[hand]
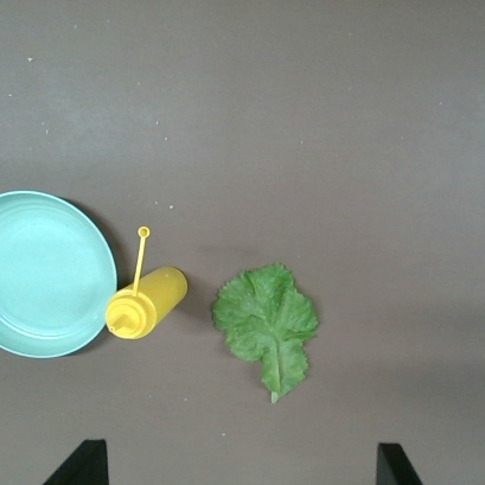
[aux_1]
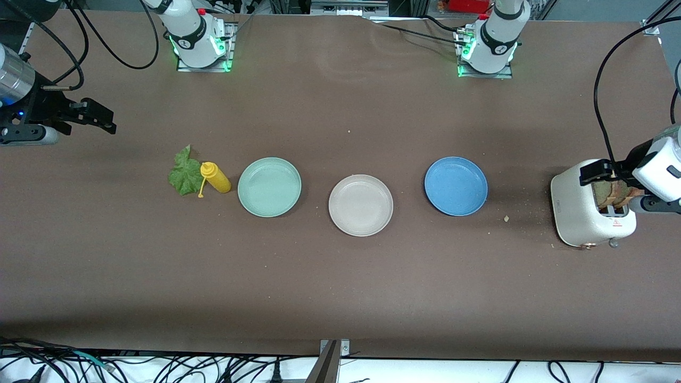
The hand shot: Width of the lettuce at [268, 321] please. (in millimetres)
111
